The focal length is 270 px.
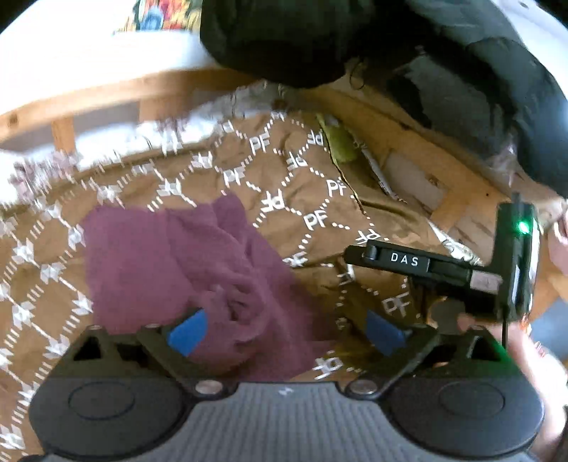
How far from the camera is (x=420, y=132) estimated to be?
1.324 feet

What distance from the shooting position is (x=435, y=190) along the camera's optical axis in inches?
17.39

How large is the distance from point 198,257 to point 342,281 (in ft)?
0.591

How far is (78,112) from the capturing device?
339 millimetres

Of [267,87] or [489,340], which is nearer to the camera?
[489,340]

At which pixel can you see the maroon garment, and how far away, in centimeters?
[199,277], 29.6 centimeters

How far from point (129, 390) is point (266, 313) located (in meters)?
0.204

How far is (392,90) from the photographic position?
357 millimetres

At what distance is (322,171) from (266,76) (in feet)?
0.578

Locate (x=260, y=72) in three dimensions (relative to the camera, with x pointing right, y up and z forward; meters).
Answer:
(-0.039, 0.263, 0.333)

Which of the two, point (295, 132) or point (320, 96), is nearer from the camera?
point (295, 132)

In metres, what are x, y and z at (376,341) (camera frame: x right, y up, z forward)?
(0.046, -0.048, 0.123)

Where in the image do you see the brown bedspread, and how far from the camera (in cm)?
(284, 178), 38.4 cm

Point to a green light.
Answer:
[522,227]

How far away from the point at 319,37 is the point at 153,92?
35.0 centimetres

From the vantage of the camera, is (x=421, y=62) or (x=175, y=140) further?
(x=175, y=140)

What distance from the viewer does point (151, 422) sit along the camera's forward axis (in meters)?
0.042

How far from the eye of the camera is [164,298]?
0.275 m

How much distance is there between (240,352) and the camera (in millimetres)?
238

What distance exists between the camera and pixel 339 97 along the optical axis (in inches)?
20.04
